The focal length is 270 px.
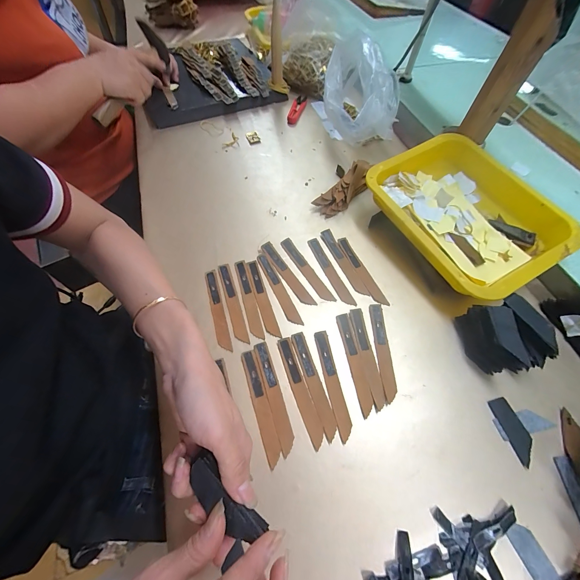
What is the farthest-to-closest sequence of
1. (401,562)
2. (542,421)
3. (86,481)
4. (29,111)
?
(29,111)
(542,421)
(86,481)
(401,562)

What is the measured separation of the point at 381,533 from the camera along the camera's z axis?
0.25 metres

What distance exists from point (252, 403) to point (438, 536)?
216 mm

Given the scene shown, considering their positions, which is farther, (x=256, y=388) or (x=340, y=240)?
(x=340, y=240)

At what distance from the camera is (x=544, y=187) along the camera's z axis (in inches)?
17.86

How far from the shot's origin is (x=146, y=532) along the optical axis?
28.7 centimetres

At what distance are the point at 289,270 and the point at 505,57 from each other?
0.42m

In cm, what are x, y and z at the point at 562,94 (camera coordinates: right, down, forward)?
(45.4, -32.5, 44.2)

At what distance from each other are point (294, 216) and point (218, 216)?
129mm

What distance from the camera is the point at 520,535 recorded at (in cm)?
25.1

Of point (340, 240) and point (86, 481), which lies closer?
point (86, 481)

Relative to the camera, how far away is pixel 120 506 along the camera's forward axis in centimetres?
29.6

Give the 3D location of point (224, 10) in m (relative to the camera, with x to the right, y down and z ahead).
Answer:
(-0.199, -0.845, 0.805)

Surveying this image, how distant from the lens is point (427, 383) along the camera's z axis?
320 millimetres

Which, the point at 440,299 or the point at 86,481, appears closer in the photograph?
the point at 86,481

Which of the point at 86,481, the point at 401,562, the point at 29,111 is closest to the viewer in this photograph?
the point at 401,562

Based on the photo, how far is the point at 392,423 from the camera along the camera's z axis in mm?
297

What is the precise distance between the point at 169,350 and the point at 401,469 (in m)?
0.26

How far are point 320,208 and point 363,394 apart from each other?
0.975ft

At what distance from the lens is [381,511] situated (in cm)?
26.0

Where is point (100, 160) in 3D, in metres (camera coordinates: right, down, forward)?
(-0.403, -0.276, 0.567)

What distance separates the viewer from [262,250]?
411 mm

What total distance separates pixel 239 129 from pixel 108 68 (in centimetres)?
22.8
